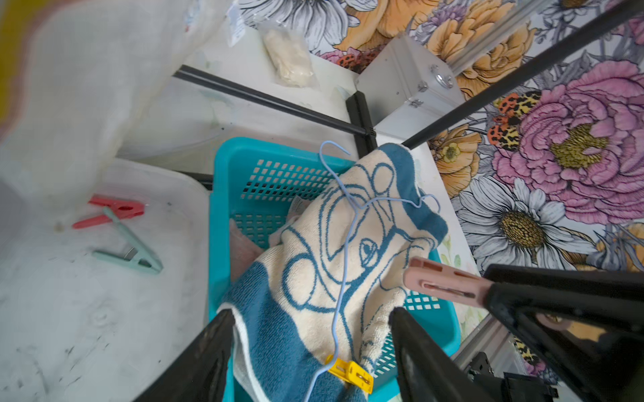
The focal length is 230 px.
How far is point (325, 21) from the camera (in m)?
0.520
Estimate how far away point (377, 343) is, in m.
0.233
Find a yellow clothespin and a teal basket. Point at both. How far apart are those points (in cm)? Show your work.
Yellow clothespin: at (347, 372), depth ≈ 18.4 cm
Teal basket: at (265, 173), depth ≈ 28.1 cm
Gap across the image ≈ 18.3 cm
Depth gap = 28.1 - 18.4 = 9.7 cm
Distance = sqrt(gap across the image^2 + depth gap^2) = sqrt(18.3^2 + 9.7^2) = 20.7 cm
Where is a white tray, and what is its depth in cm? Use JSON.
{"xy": [99, 323], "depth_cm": 20.6}
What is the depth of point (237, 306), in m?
0.165
